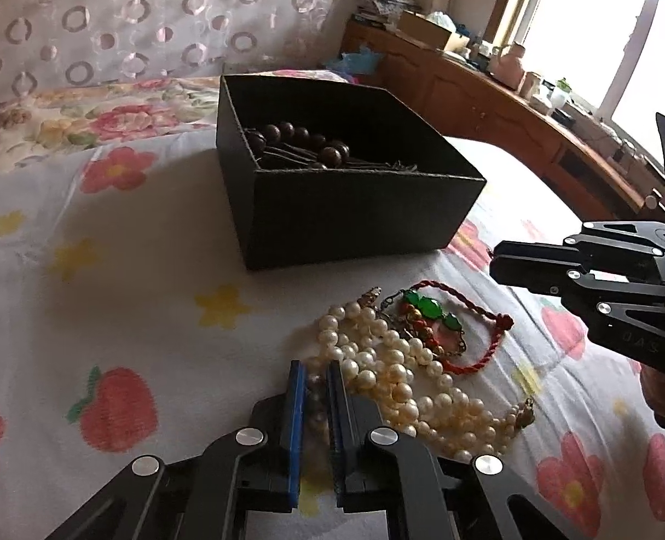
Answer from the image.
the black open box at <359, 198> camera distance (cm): 15
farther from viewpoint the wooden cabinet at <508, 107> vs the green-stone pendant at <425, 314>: wooden cabinet
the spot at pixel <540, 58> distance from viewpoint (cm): 134
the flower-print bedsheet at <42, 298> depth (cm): 12
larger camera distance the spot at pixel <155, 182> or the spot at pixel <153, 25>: spot at pixel <153, 25>
